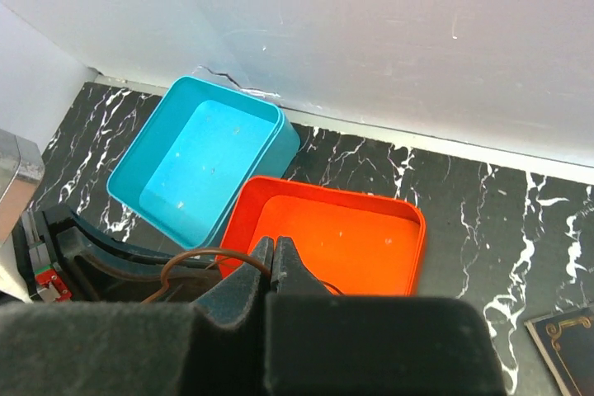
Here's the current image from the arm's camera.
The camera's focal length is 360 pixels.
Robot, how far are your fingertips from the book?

0.269m

